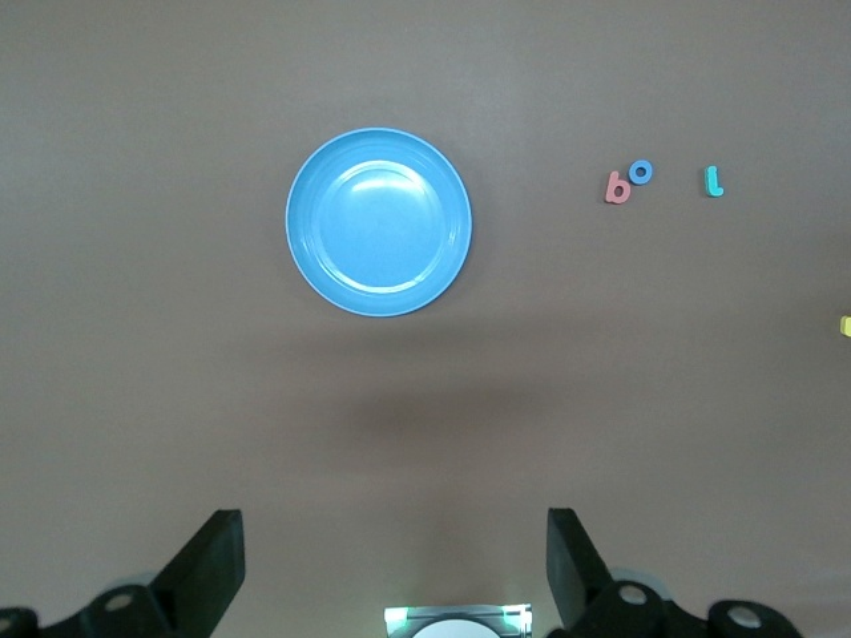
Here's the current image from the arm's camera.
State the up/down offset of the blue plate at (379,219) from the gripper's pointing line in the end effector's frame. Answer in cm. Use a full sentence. The end-effector-frame vertical offset from the gripper line to the blue plate comes out to 14.1 cm up.
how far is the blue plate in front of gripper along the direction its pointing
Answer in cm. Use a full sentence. Moving straight along its axis, the tool tip reaches the level of the blue plate after 41.3 cm.
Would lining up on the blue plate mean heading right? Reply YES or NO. NO
